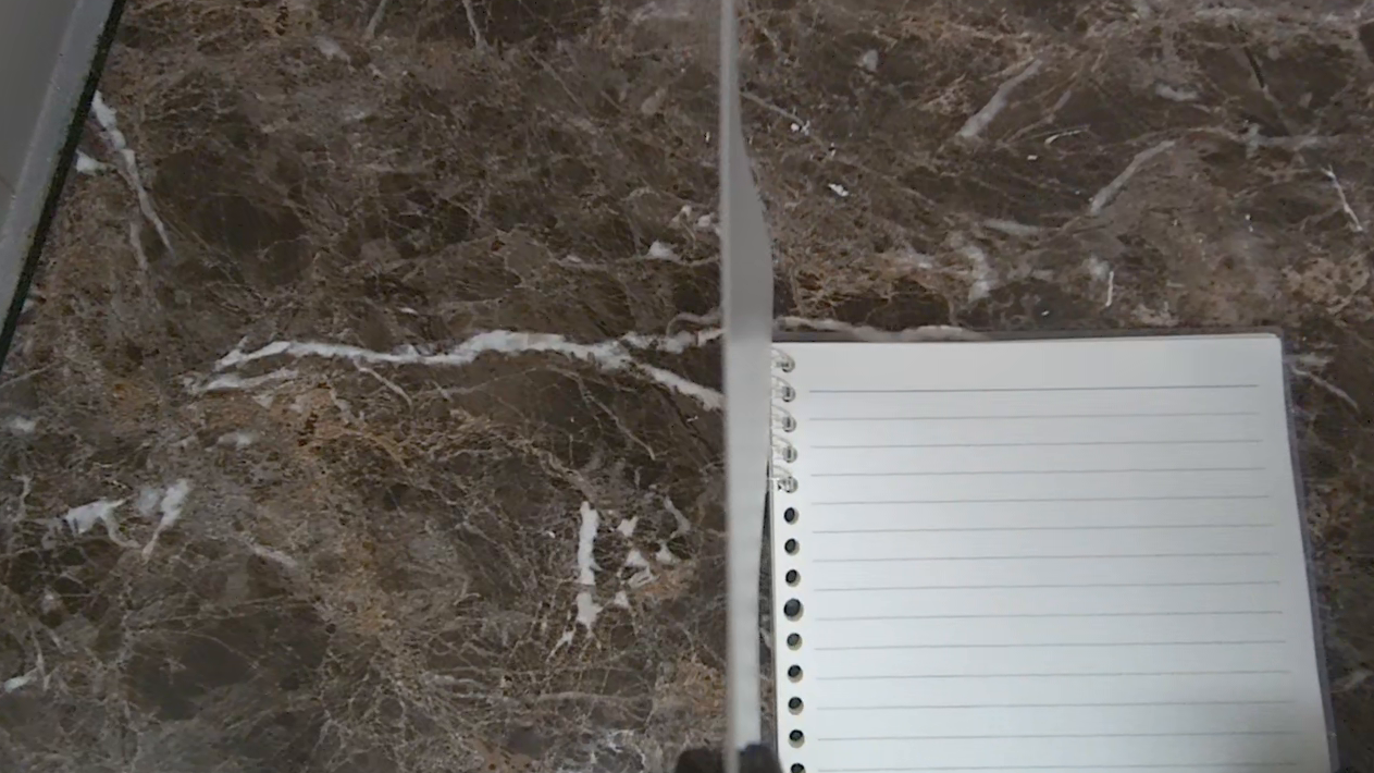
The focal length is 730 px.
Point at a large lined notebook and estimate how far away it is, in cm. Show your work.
Pixel: (1052, 686)
Endpoints: (776, 689), (1321, 680)
Apparent size = √((1321 − 776)² + (689 − 680)²) = 545 px
Real size ≈ 17.9 cm
Depth = focal length × real size ÷ apparent size = 730 × 17.9 ÷ 545 = 24.0 cm
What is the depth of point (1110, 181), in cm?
26.9
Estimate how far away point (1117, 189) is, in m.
0.269
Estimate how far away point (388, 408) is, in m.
0.261
